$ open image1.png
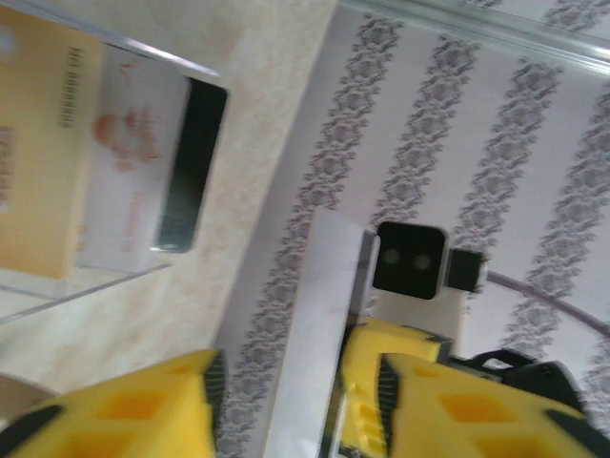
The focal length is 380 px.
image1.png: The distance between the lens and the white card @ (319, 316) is 111 millimetres.
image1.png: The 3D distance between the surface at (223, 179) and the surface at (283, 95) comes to 166 millimetres.
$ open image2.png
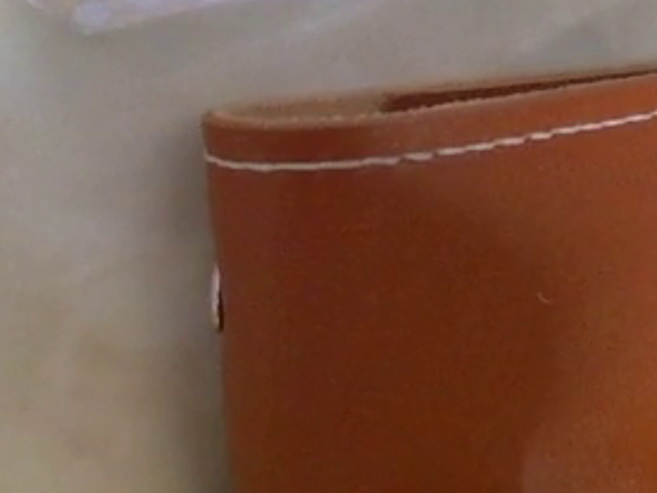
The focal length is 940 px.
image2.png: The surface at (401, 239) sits 74 millimetres from the camera.
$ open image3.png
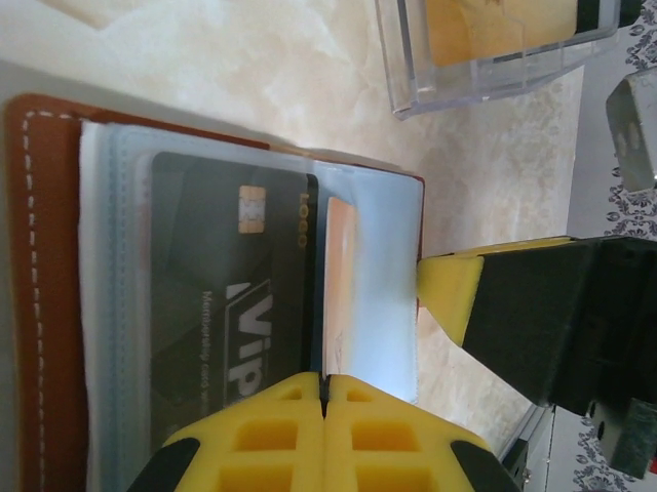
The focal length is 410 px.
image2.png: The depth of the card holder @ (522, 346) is 84 millimetres.
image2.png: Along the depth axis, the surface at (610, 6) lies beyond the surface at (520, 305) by 21 millimetres.
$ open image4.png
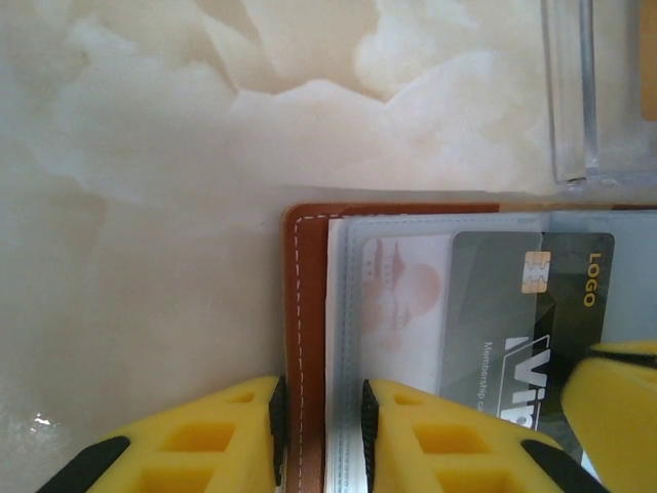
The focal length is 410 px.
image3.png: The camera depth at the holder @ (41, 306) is 74 millimetres.
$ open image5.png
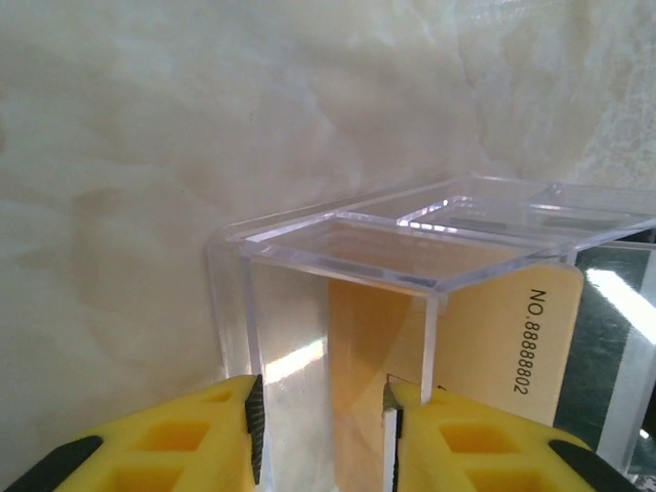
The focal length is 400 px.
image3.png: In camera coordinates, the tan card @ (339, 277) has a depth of 105 millimetres.
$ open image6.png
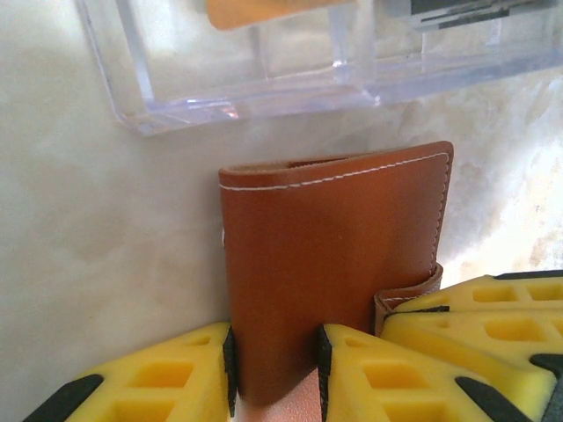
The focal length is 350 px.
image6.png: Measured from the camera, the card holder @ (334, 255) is 84 millimetres away.
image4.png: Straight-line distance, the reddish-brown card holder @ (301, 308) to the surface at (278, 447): 29 millimetres.
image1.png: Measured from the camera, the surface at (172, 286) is 377 millimetres away.
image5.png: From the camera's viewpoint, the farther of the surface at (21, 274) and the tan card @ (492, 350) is the tan card @ (492, 350).
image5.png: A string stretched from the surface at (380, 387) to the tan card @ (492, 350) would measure 30 millimetres.
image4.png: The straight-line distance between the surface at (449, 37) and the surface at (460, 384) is 88 millimetres.
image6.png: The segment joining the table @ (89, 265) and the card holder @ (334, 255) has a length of 54 millimetres.
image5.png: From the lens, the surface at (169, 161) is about 78 millimetres away.
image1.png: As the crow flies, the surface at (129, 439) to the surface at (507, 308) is 656 millimetres.
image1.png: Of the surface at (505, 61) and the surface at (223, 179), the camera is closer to the surface at (223, 179).
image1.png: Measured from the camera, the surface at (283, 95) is 498 millimetres away.
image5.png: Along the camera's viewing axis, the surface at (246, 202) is 91 millimetres out.
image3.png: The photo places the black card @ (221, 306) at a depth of 97 millimetres.
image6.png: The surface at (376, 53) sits 99 millimetres from the camera.
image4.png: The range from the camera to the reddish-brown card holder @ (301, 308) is 89 millimetres.
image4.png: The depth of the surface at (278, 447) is 85 millimetres.
